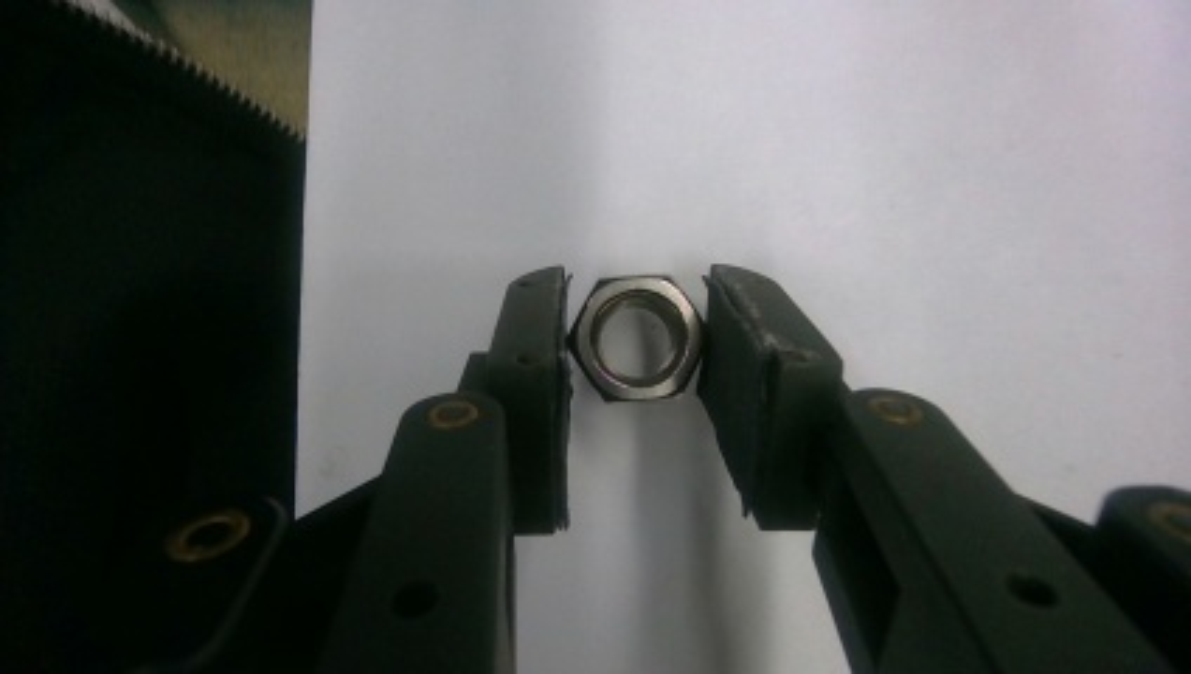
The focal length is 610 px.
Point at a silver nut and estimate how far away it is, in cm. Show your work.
Location: (647, 293)
Endpoints: (634, 276), (634, 400)
Size in the image = 400 - 276 = 124 px
Actual size ≈ 1.9 cm
Distance = focal length * actual size / size in the image = 610 * 1.9 / 124 = 9.3 cm
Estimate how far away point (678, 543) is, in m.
0.112
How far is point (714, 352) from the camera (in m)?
0.096
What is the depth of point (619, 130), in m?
0.120
